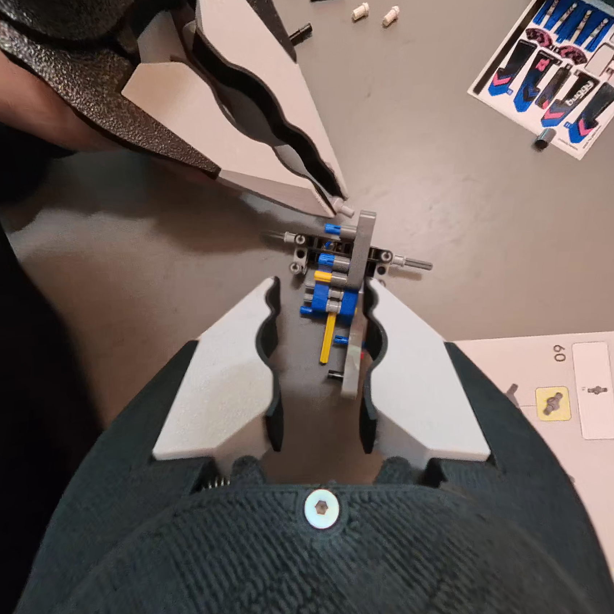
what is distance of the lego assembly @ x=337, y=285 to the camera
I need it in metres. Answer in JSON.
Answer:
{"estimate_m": 0.155}
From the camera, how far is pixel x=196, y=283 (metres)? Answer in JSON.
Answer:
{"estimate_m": 0.201}
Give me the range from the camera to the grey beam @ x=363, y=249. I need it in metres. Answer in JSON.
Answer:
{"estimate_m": 0.146}
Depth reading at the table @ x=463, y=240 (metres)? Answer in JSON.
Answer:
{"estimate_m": 0.175}
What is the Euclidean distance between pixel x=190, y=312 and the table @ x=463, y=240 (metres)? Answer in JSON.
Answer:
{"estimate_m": 0.183}
